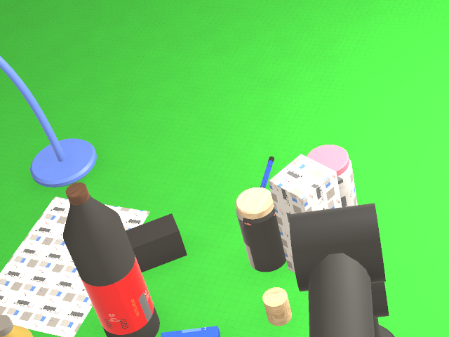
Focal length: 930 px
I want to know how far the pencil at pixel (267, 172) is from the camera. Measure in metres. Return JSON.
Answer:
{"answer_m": 1.71}
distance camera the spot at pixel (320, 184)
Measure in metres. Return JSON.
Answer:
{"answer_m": 1.38}
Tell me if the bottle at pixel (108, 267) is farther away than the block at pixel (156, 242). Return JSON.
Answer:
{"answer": false}
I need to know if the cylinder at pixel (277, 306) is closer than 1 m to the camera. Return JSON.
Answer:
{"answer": false}
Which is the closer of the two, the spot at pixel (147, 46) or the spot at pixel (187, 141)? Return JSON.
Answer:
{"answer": "spot at pixel (187, 141)"}
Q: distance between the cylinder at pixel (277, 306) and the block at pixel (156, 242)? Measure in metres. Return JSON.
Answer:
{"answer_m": 0.26}
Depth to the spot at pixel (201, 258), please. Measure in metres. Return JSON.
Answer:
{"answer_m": 1.60}
